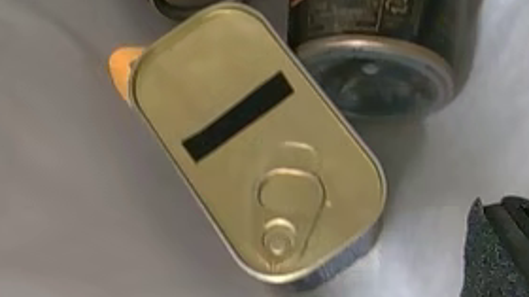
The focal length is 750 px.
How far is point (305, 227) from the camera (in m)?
0.239
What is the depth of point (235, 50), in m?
0.265
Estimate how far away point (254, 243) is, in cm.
24.1
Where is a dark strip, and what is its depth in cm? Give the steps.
Pixel: (273, 91)
Edge pixels: (190, 152), (288, 81)
Apparent size = sqrt((288 - 190)^2 + (152 - 81)^2) = 121 px
Real size: about 4.2 cm
Distance from the camera = focal length * real size / apparent size = 750 * 4.2 / 121 = 26.0 cm
